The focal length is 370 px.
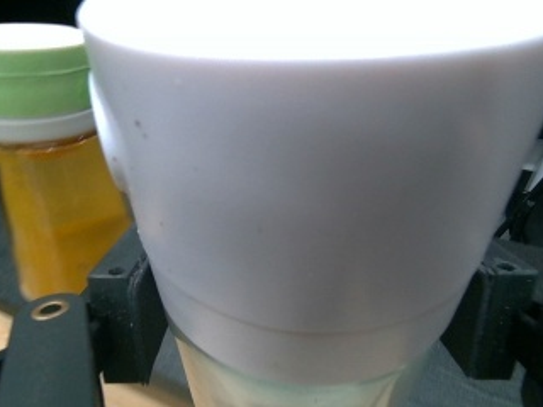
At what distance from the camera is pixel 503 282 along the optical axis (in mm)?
71

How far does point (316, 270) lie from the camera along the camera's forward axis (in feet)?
0.16

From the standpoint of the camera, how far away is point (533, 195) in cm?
114.3

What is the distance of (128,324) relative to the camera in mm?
70

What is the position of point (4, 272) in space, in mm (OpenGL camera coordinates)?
(-333, -86, -443)

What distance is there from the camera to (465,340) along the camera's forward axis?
7.8 cm

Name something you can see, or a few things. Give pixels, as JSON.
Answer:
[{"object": "green lid", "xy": [26, 90]}]

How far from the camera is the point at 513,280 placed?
2.80 inches

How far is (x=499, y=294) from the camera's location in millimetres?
72

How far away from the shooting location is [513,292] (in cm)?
7.2

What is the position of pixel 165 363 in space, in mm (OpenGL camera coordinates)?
(-104, -157, -356)
